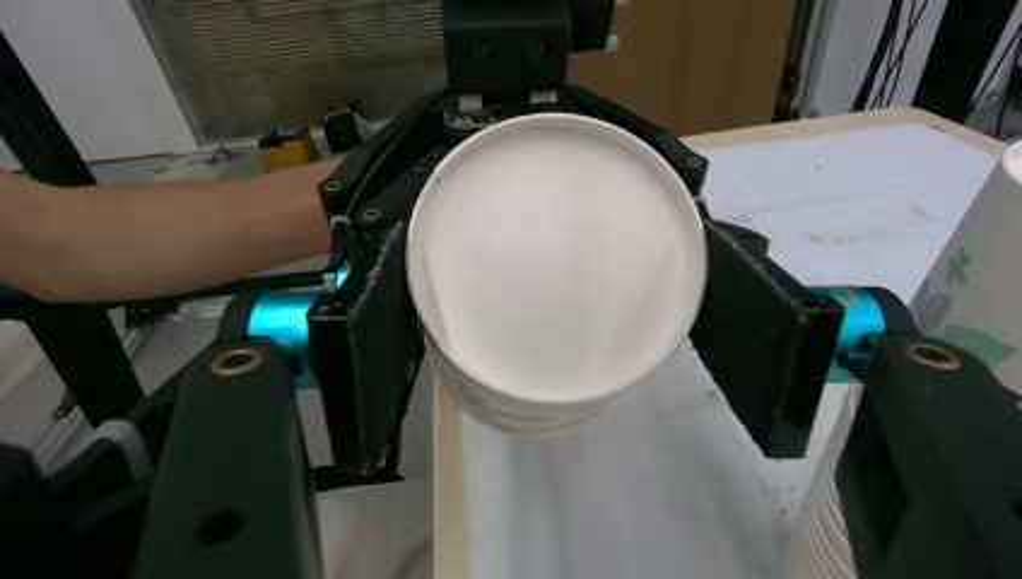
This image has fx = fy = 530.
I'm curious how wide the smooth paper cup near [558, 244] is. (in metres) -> The smooth paper cup near [558, 244] is approximately 0.055 metres in width.
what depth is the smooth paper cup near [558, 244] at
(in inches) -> The smooth paper cup near [558, 244] sits 3.9 inches from the camera.
